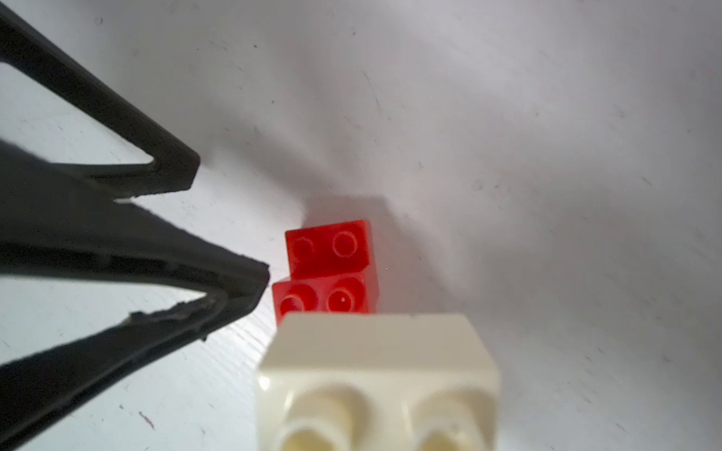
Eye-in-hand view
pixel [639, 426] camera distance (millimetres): 145
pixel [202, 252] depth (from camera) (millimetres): 89
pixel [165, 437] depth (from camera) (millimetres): 168
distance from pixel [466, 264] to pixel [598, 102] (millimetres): 78
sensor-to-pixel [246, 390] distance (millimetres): 162
